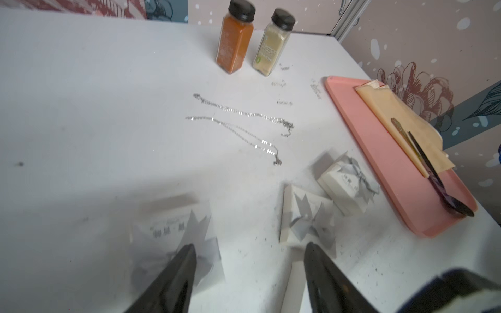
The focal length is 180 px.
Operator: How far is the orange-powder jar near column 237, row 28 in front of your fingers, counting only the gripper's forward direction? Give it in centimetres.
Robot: 27.9 cm
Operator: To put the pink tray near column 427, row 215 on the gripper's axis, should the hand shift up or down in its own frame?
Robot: Down
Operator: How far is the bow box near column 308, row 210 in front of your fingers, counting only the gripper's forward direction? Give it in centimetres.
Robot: 11.9 cm
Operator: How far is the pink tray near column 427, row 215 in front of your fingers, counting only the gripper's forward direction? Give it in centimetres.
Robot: 19.4 cm
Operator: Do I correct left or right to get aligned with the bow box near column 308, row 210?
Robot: Right
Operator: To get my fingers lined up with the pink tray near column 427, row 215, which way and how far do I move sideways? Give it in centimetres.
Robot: Right 35.0 cm
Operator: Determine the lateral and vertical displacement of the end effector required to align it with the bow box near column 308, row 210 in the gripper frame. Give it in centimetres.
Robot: Right 8.1 cm; down 8.6 cm
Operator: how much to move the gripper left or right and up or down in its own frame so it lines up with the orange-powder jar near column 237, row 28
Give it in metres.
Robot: Left 0.019 m; up 0.128 m
